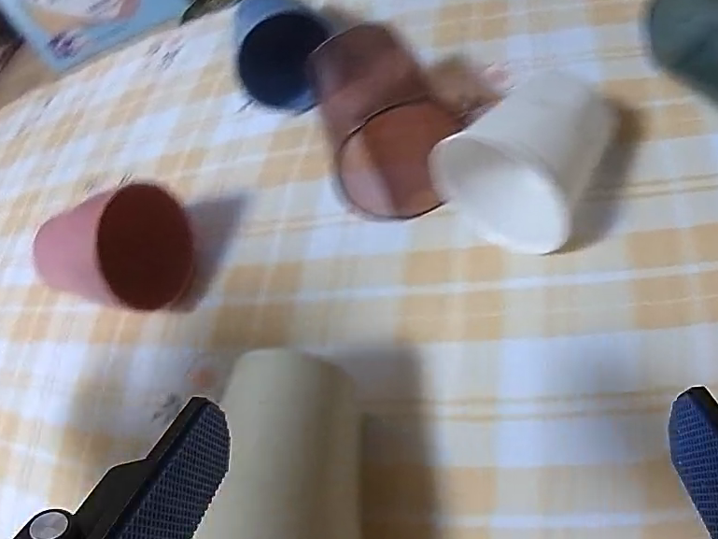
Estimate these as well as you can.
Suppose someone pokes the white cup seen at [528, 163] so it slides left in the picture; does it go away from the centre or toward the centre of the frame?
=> Toward the centre.
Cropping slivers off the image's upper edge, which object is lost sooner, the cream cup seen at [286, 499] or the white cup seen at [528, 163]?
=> The white cup.
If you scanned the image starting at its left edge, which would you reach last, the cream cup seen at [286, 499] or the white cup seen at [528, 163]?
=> The white cup.
